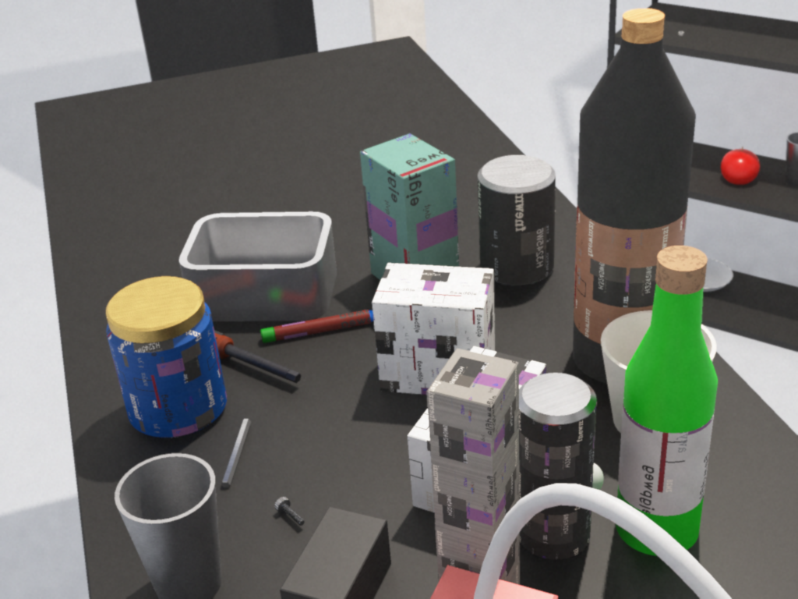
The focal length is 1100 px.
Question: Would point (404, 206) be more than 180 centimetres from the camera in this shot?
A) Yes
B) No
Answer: B

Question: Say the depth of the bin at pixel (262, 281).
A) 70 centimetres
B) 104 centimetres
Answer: B

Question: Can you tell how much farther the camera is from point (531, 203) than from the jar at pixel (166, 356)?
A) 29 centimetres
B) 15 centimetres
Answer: B

